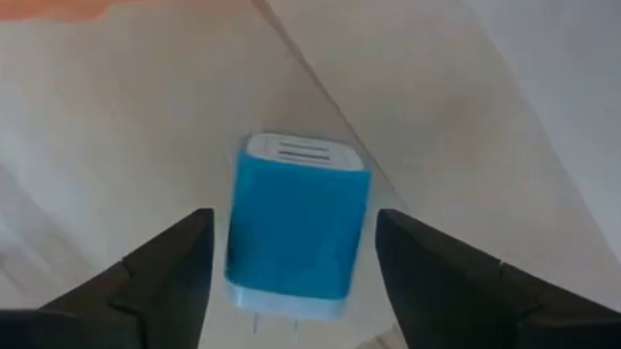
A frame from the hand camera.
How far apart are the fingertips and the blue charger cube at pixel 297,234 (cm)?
The Euclidean distance from the gripper fingertips to the blue charger cube at pixel 297,234 is 1.0 cm.
